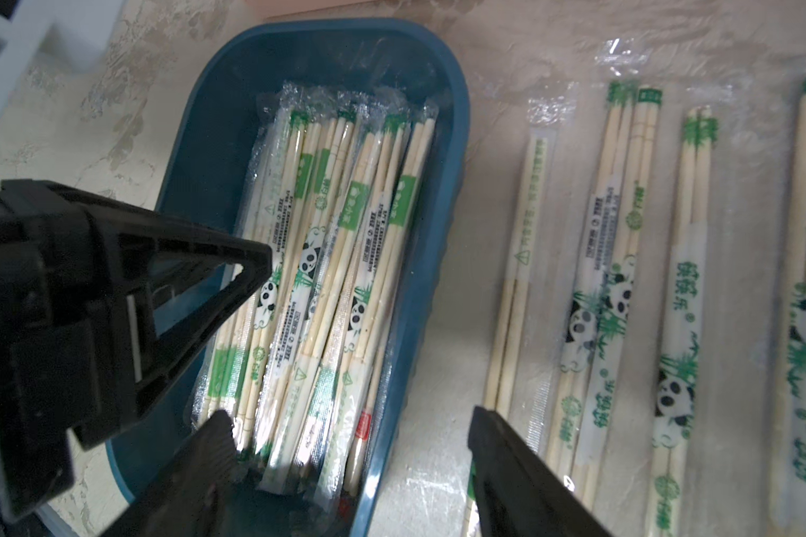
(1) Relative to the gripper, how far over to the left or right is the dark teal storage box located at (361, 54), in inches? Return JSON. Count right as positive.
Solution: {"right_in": 0.1}
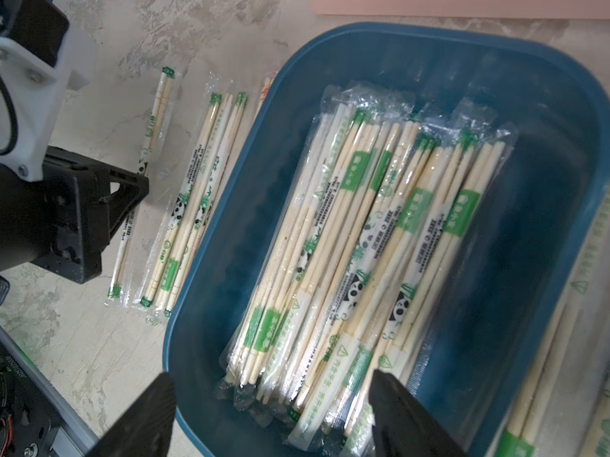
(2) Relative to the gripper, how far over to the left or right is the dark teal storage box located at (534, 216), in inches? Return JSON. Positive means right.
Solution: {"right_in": 5.5}
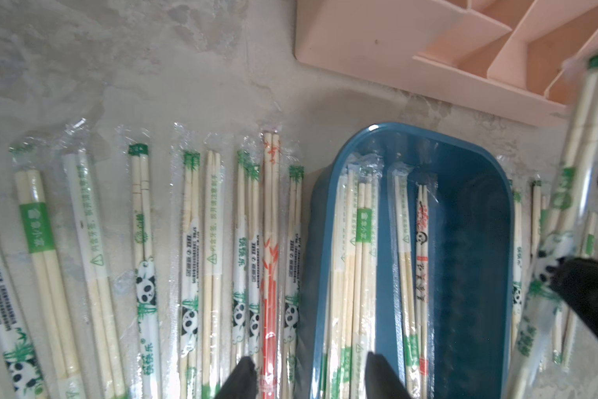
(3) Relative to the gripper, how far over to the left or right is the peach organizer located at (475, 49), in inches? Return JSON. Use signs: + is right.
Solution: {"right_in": 5.5}
